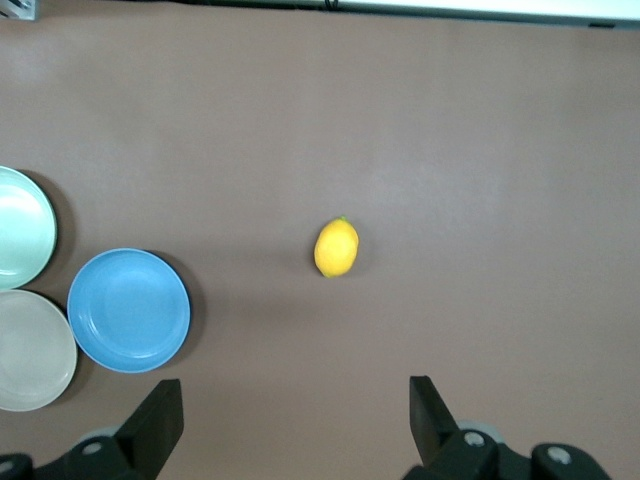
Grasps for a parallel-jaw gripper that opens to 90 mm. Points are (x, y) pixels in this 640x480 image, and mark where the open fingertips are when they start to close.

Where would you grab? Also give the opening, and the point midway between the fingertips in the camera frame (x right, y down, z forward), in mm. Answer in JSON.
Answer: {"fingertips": [[312, 236], [362, 258]], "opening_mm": 80, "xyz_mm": [22, 8, 575]}

